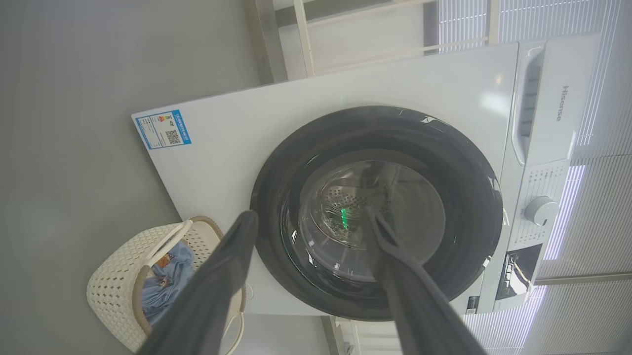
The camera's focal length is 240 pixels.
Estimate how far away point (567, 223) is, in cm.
147.2
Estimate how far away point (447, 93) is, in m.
0.38
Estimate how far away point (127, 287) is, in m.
0.35
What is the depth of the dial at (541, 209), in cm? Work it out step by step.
Physical size ≈ 5.4 cm
Edges: (534, 223), (548, 197)
Apparent size = √((548 - 534)² + (223 - 197)²) = 30 px
Distance = focal length · physical size / apparent size = 240 · 5.4 / 30 = 43.2 cm
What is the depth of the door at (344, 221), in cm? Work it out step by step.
Physical size ≈ 46.7 cm
Edges: (258, 251), (492, 172)
Apparent size = √((492 - 258)² + (251 - 172)²) = 247 px
Distance = focal length · physical size / apparent size = 240 · 46.7 / 247 = 45.4 cm
